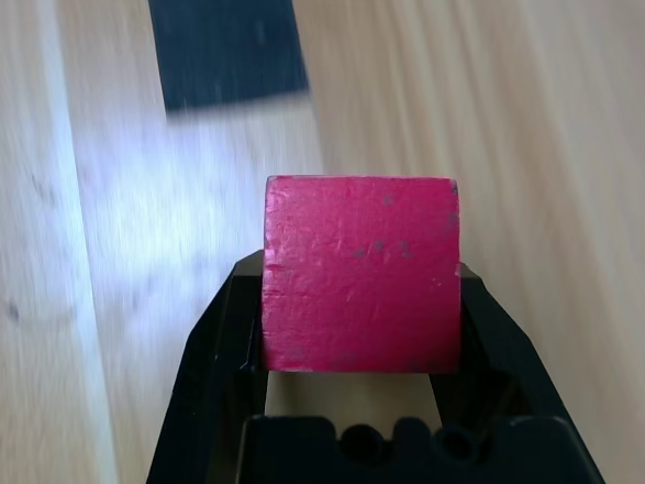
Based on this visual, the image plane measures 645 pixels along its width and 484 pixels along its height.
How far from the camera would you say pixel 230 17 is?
15.1 cm

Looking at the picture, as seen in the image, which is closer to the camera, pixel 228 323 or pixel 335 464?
pixel 335 464

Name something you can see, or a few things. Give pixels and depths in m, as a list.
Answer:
- red block [362, 274]: 0.089 m

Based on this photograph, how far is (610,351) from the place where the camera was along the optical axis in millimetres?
133

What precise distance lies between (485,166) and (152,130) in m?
0.111

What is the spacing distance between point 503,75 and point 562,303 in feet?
0.256

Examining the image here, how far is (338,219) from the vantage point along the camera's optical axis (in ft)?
0.297

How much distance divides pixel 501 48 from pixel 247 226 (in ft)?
0.350

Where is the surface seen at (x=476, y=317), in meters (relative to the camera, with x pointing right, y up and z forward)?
(0.031, -0.015, 0.090)

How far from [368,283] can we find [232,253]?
0.061 m

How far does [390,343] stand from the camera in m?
0.087

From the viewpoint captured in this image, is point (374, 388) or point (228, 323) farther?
point (374, 388)

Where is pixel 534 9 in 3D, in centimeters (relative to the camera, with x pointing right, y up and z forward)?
(7.5, 8.2, 15.5)

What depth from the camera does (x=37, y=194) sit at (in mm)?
137

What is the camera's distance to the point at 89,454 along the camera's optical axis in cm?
12.1

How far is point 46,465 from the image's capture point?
11.9 centimetres

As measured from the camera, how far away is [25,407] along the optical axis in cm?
12.2

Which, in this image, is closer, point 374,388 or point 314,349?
point 314,349
